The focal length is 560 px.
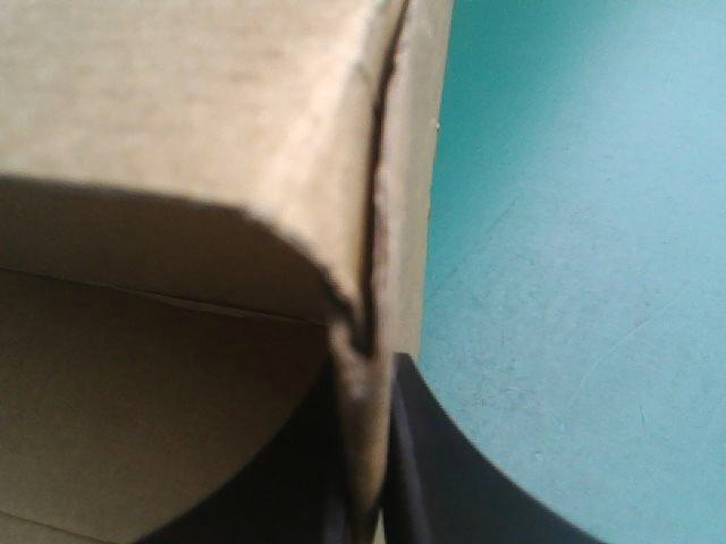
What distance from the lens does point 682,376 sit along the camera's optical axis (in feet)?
0.794

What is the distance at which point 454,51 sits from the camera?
1.227ft

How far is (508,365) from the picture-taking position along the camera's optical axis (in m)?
0.245

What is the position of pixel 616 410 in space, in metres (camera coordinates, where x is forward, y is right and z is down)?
(0.233, 0.105, 0.068)

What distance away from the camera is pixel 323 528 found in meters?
0.061

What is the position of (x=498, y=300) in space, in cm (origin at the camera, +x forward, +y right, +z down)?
(26.4, 6.4, 2.6)

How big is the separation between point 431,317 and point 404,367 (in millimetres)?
149

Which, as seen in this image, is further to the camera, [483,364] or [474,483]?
[483,364]

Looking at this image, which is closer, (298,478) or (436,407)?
(298,478)

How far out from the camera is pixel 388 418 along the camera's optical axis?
0.307 ft

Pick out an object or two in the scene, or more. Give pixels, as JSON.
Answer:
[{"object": "folded side wall", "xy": [369, 227]}]

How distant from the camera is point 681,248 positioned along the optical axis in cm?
28.1

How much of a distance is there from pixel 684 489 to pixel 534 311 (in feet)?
0.289

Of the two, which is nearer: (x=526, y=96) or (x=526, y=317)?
(x=526, y=317)

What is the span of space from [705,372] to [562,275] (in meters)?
0.071

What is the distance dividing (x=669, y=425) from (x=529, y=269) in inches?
3.44

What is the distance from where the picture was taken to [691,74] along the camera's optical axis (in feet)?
1.179

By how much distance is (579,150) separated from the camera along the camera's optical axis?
0.321 meters
